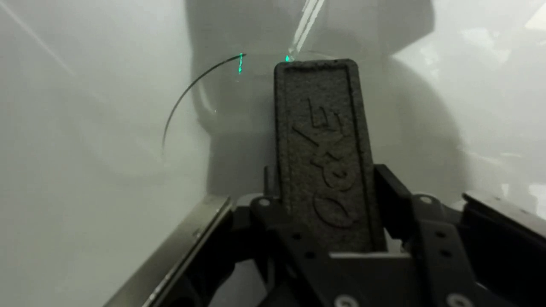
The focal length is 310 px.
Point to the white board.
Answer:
[94, 183]

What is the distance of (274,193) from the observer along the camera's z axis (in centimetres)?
13.5

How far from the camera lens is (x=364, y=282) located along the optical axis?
0.085 m

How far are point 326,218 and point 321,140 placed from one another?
41mm

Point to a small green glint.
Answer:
(240, 64)

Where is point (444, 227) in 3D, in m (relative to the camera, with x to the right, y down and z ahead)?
(0.055, 0.024, 0.100)

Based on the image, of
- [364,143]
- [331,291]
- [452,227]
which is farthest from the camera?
[364,143]

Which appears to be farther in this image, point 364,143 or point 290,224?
point 364,143

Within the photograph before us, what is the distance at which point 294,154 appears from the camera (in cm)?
15.7

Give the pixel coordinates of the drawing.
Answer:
(187,90)

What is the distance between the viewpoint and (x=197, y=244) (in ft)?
0.317

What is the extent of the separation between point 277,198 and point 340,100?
0.072 m

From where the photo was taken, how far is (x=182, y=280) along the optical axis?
84 mm

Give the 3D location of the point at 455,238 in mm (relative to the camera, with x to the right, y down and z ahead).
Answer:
(55, 26, 95)

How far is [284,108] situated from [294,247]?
0.092 m

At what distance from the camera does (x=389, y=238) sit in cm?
16.3

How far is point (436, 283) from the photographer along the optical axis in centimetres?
7.4

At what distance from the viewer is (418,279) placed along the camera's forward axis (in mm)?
86

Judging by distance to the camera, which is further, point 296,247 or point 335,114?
point 335,114
